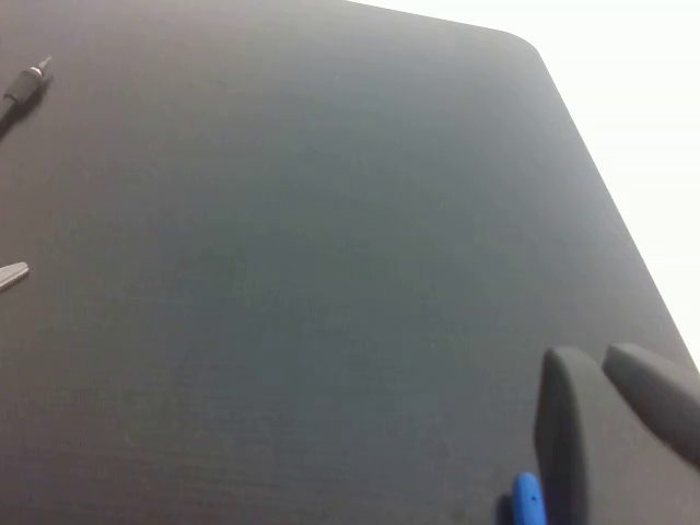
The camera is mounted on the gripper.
The range from the camera to the spot at (154, 293) is 0.286 m.
Straight-line distance, the spot at (301, 424) to the spot at (149, 343): 0.070 m.
Taking the spot at (625, 378) as the reference, the spot at (386, 325) is farther away by 0.207 m.
